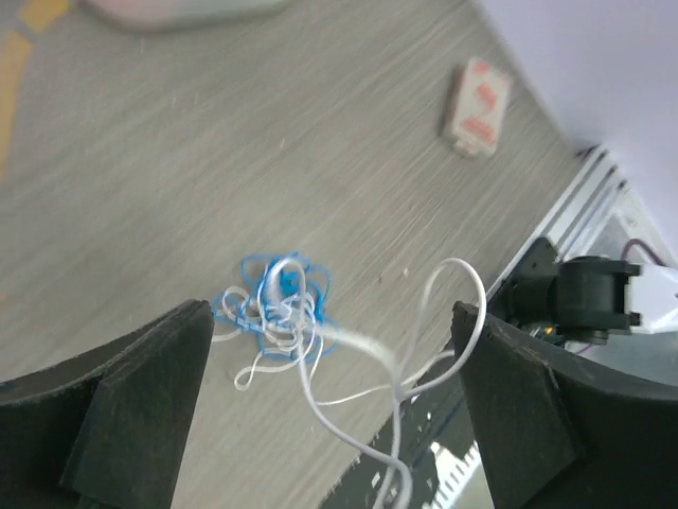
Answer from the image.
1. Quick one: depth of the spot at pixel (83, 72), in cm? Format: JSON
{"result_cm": 35.7}
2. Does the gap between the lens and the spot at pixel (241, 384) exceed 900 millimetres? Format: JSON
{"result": false}
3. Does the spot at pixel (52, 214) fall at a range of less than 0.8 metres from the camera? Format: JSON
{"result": true}
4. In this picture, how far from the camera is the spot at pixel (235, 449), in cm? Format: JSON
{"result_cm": 37.2}
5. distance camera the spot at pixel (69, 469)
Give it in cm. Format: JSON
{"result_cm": 6.8}
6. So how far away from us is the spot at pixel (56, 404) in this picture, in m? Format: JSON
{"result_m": 0.065}
